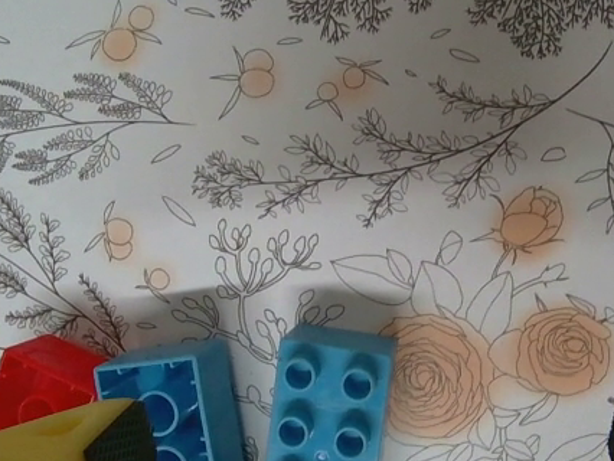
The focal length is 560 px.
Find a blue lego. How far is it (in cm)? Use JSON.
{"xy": [333, 372], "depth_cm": 15.3}
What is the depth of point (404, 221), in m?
0.169
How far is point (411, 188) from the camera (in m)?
0.168
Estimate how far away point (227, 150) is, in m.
0.176
